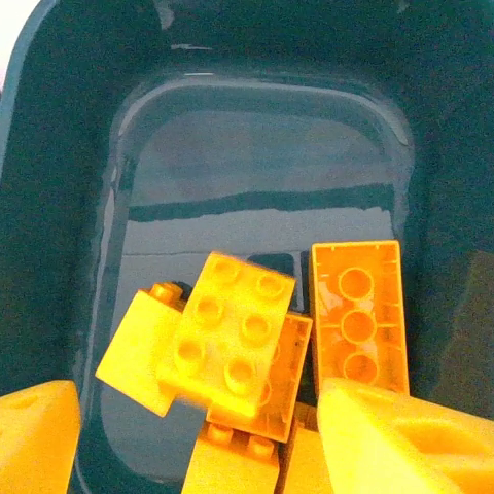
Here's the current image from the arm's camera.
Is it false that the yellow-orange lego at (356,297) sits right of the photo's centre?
no
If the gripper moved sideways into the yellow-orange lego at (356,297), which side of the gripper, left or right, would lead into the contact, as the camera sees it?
right
